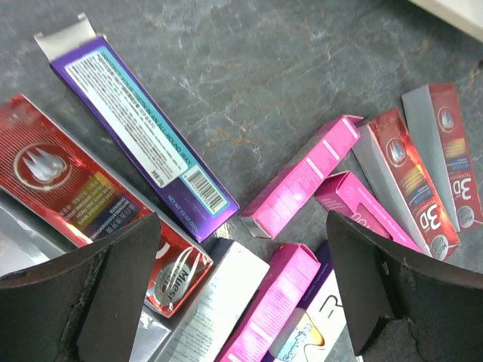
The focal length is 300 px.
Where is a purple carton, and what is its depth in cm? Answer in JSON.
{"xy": [139, 136], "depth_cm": 24.1}
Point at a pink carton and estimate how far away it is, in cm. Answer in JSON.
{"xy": [272, 301], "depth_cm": 26.7}
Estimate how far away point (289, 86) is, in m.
0.350
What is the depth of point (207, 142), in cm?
30.3
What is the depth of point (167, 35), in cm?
30.2
